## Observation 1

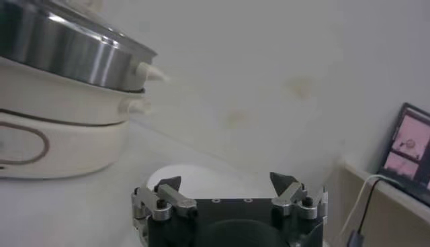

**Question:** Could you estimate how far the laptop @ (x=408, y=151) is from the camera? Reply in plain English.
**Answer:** The laptop @ (x=408, y=151) lies at roughly 73.6 cm from the camera.

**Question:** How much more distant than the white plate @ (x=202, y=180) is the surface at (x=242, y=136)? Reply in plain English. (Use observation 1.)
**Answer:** Behind the white plate @ (x=202, y=180), at a greater camera distance, sits the surface at (x=242, y=136), by 24.4 cm.

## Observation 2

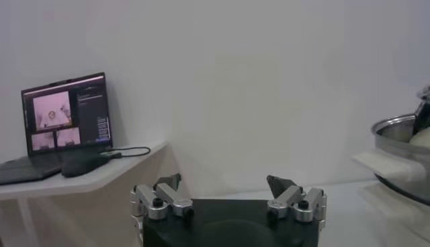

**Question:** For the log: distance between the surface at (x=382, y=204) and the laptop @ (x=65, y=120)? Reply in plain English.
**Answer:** The real-world distance between the surface at (x=382, y=204) and the laptop @ (x=65, y=120) is approximately 88.0 cm.

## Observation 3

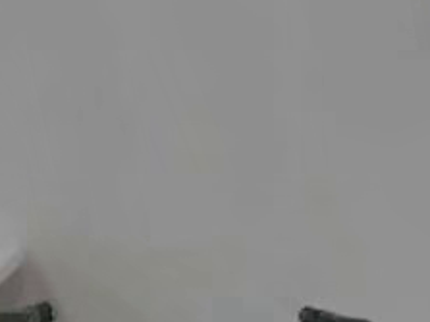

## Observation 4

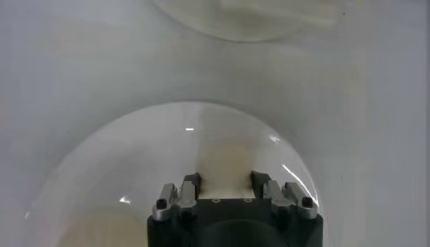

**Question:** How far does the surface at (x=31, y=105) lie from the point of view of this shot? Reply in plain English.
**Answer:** From the viewpoint of this photo, the surface at (x=31, y=105) is 21.9 cm away.

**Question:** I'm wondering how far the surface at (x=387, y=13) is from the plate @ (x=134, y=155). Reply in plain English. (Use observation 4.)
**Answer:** The straight-line distance between the plate @ (x=134, y=155) and the surface at (x=387, y=13) is 39.9 cm.

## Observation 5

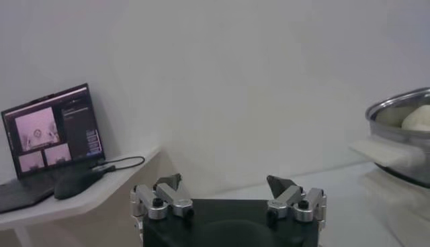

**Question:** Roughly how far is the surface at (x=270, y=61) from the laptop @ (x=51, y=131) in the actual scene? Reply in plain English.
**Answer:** distance from the surface at (x=270, y=61) to the laptop @ (x=51, y=131) is roughly 73.3 cm

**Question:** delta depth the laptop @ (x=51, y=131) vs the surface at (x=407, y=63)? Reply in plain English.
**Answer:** Relative to the camera, the laptop @ (x=51, y=131) is deeper than the surface at (x=407, y=63) by 14.8 cm.

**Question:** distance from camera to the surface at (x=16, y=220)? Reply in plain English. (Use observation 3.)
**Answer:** The distance from the camera to the surface at (x=16, y=220) is 69.2 cm.

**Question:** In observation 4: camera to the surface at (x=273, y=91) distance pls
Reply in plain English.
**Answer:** The range from the camera to the surface at (x=273, y=91) is 27.6 cm.

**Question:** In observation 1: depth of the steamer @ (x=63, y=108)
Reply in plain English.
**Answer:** The steamer @ (x=63, y=108) sits 27.2 cm from the camera.

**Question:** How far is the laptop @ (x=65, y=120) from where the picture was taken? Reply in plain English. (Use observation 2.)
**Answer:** Relative to the camera, the laptop @ (x=65, y=120) sits at a depth of 75.0 cm.

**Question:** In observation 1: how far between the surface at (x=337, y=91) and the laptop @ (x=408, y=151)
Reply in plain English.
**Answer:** Measured point to point, the surface at (x=337, y=91) and the laptop @ (x=408, y=151) are 31.8 cm apart.

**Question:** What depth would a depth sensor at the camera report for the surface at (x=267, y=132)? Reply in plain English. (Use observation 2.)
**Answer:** By my estimate, the surface at (x=267, y=132) is 66.7 cm from the camera.

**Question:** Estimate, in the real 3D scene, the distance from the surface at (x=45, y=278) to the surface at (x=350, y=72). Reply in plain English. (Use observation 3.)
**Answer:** The distance from the surface at (x=45, y=278) to the surface at (x=350, y=72) is 39.5 cm.

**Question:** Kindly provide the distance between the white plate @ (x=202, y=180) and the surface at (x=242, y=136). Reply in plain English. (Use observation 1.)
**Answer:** The estimated distance from the surface at (x=242, y=136) to the white plate @ (x=202, y=180) is 28.3 cm.

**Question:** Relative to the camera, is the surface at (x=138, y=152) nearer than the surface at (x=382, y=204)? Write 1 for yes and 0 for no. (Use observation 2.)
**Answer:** 0

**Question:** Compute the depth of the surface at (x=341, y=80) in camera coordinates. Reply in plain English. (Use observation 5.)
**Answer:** The estimated depth of the surface at (x=341, y=80) from the camera is 60.5 cm.

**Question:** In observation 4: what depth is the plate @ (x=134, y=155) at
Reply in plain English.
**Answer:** The plate @ (x=134, y=155) appears at a camera distance of 22.5 cm.

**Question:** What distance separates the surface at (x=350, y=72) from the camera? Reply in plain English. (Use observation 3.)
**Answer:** From where the picture was taken, the surface at (x=350, y=72) is about 64.3 cm away.

